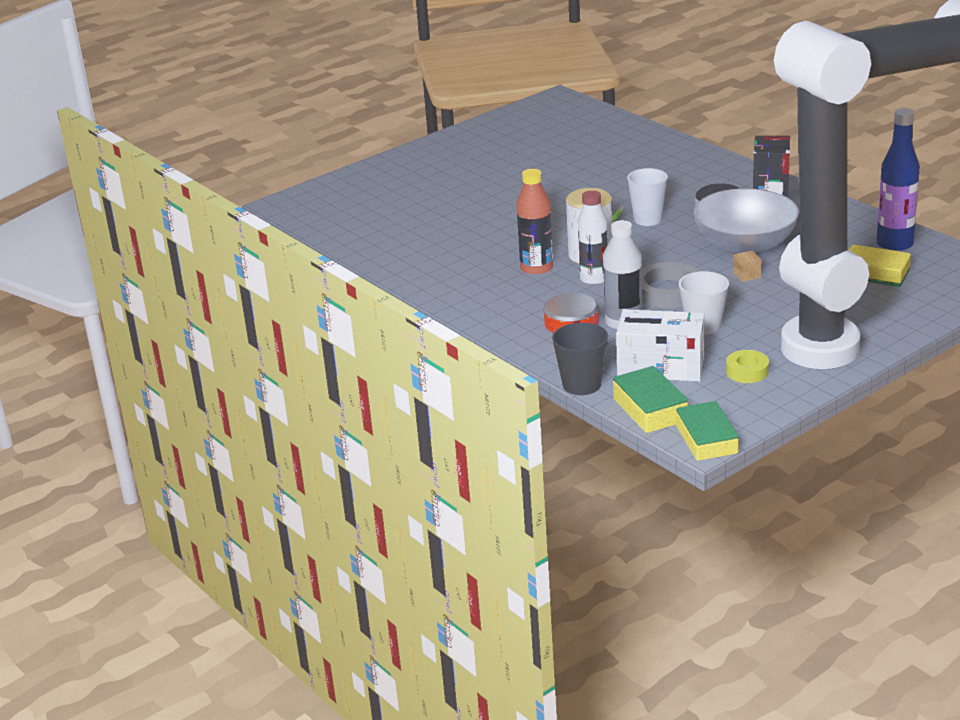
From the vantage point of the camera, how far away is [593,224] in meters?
2.62

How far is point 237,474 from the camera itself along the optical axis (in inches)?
105.91

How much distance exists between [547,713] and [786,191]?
1.06m

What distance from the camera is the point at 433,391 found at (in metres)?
2.07

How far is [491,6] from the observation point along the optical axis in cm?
563.0

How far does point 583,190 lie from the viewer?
8.904 ft

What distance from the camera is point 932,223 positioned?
4077 millimetres

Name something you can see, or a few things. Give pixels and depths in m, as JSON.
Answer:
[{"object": "bottle", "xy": [534, 225], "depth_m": 2.663}, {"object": "box", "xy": [661, 343], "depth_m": 2.379}]

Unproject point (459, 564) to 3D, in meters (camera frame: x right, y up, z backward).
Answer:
(-0.027, -0.271, -2.192)

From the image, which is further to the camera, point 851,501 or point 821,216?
point 851,501

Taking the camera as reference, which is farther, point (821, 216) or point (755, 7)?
point (755, 7)

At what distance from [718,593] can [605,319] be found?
25.58 inches

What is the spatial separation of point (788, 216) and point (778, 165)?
0.09 metres

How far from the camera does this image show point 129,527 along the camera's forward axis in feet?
10.56

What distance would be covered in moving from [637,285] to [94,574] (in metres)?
1.24

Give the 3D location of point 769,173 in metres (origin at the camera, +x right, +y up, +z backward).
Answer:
(0.486, 0.313, -2.775)

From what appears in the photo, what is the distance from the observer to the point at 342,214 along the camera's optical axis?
294.6 cm

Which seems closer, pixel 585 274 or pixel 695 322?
pixel 695 322
